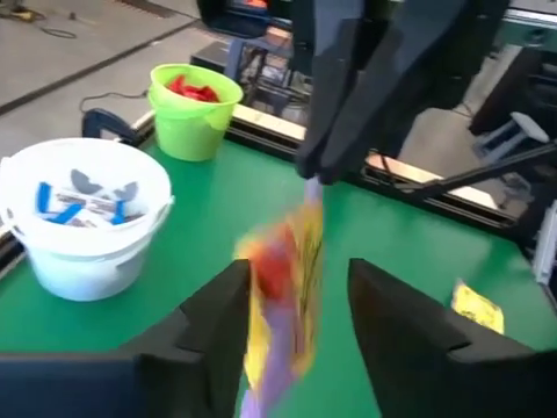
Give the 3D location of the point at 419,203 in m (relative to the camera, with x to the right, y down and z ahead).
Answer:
(0.273, -0.010, 0.734)

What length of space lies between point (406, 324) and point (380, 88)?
0.072 metres

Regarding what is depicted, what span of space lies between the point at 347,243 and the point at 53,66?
2.842 metres

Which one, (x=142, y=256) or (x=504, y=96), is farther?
(x=504, y=96)

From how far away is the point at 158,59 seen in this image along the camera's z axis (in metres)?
3.205

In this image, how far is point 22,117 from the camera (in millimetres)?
2051

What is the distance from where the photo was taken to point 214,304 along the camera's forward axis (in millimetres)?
75

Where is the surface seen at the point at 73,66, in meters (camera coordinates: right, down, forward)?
(-1.492, -1.035, 2.689)

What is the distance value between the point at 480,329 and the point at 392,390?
0.076 ft

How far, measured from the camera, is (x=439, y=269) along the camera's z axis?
59.9 cm

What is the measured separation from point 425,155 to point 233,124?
248.5 centimetres

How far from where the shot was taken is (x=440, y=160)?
291.6cm

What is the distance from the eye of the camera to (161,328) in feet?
0.212

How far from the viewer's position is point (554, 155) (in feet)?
2.103

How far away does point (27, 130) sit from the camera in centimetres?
196.8

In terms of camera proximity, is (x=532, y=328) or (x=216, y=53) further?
(x=216, y=53)

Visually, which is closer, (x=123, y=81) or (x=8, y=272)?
(x=8, y=272)

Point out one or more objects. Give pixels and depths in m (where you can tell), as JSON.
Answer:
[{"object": "lime green bucket", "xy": [195, 110], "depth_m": 0.564}, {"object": "yellow candy packet", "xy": [284, 292]}, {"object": "white bucket", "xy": [87, 215], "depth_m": 0.388}]
